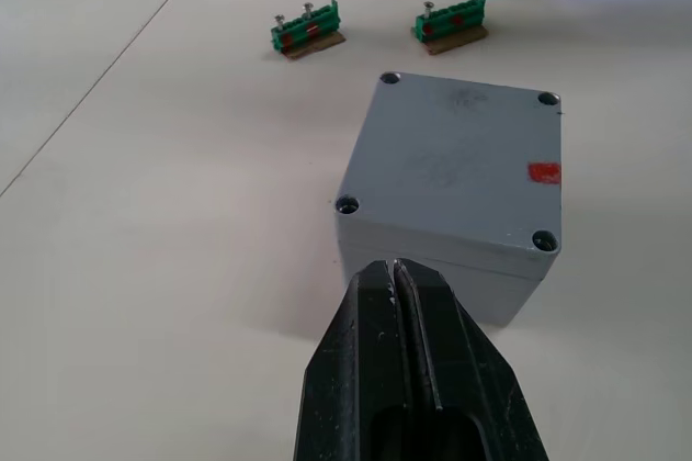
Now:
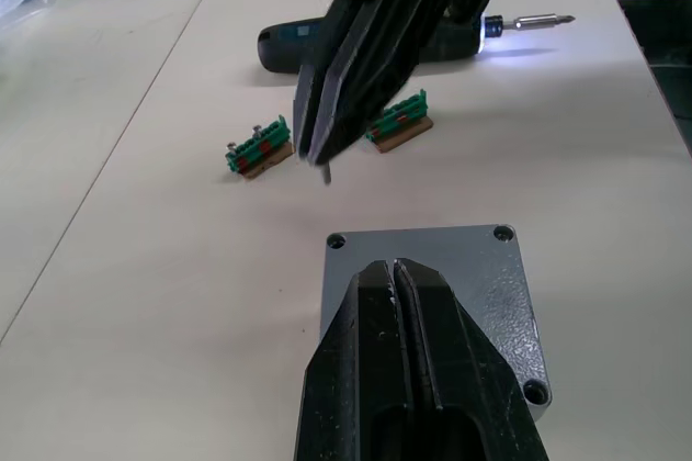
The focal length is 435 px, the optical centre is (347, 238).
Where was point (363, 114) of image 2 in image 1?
moved
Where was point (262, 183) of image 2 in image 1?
[305, 66]
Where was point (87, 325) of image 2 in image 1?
[109, 169]
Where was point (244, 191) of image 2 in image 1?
[284, 70]
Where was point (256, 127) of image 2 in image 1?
[307, 5]
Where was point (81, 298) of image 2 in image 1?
[106, 144]
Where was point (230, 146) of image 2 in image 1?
[278, 19]
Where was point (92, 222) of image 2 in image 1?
[125, 79]
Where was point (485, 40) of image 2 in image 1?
out of view
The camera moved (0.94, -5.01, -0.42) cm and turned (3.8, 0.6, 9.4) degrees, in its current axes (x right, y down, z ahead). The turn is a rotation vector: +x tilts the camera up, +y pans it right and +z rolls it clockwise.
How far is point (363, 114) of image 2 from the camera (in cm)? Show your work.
In image 1: it moved, so can't triangulate
Depth ≈ 15.2 cm
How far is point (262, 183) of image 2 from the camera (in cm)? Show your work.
In image 1: (305, 66)
Lens distortion: small
With the camera's turn undone = (305, 66) rotated by (-3.8, -0.6, -9.4) degrees = (277, 107)
Parallax in y = 107 − 183 = -76 px
Pixels from centre = 107 − 238 = -131 px
Depth = (focal length × move down − pixels from centre × move ahead) ÷ parallax = (435 × (-5.01) − (-131) × (-0.42)) ÷ (-76) = (-2179.35 − 55.02) ÷ (-76) = -2234.37 ÷ (-76) = 29.4 cm
